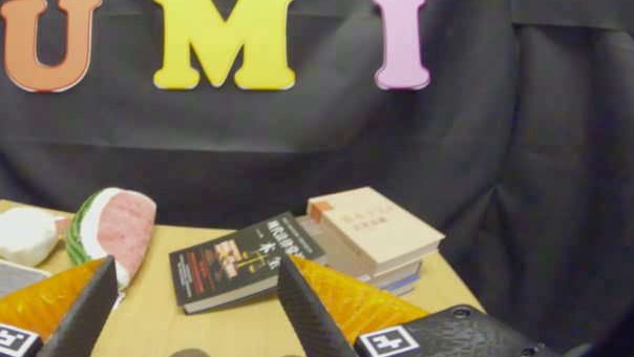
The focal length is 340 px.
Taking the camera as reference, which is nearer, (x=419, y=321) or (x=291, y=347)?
(x=419, y=321)

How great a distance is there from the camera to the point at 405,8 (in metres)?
0.779

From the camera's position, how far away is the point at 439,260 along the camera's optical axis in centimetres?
70.9

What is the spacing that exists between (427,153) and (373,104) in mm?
243

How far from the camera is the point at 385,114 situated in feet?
2.879

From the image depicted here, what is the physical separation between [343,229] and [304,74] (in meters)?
0.446

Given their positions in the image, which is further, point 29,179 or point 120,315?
point 29,179

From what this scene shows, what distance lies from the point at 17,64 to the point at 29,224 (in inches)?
22.26

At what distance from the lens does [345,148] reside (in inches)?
35.01

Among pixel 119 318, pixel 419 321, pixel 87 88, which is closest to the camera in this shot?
pixel 419 321

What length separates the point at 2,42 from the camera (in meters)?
0.569

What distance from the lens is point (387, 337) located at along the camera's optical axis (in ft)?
0.286

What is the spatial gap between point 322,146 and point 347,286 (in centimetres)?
75.4

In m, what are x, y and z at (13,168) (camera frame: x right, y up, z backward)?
(-0.872, -0.021, -0.703)

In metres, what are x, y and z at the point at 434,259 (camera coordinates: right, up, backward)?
(0.276, -0.219, -0.716)

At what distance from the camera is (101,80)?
694mm

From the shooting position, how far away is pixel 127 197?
622mm

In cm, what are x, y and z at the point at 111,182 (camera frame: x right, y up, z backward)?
(-53.8, -3.2, -79.0)

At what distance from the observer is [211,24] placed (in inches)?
28.01

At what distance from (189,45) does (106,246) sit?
571 millimetres

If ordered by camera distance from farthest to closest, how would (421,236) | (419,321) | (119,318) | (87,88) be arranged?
(87,88)
(421,236)
(119,318)
(419,321)

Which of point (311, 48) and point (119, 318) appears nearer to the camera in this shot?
point (119, 318)

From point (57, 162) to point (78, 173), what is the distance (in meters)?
0.075
